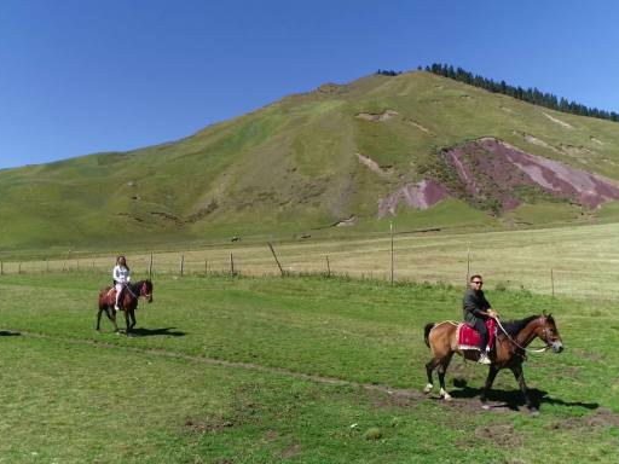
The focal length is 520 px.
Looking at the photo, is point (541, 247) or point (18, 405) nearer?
point (18, 405)

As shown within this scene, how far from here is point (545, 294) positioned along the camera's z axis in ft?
120

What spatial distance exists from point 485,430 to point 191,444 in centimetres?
717

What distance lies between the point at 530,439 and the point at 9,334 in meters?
23.5

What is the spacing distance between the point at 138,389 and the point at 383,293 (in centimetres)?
2480

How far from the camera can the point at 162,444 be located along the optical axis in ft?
39.3

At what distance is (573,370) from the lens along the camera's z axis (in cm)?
1893

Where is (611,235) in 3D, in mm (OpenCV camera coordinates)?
(39711, 427, 70701)

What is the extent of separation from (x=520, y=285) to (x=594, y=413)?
87.9ft

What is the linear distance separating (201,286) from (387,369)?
2733 centimetres

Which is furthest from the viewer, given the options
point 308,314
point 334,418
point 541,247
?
point 541,247

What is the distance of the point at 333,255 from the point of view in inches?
2714

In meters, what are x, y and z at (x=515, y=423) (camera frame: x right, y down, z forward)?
(5.25, 4.89, 13.58)

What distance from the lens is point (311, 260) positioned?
64.7m

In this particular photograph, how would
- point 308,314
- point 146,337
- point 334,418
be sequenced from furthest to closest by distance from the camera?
point 308,314 → point 146,337 → point 334,418

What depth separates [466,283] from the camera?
41455mm

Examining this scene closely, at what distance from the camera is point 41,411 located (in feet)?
45.9

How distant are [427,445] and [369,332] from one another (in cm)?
1343

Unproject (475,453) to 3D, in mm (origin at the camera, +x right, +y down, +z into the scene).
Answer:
(3648, 4887, 11676)

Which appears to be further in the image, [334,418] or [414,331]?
[414,331]

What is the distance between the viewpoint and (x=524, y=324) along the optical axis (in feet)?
48.6

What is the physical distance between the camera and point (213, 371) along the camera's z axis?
60.6 ft

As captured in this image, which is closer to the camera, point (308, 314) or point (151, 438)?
point (151, 438)
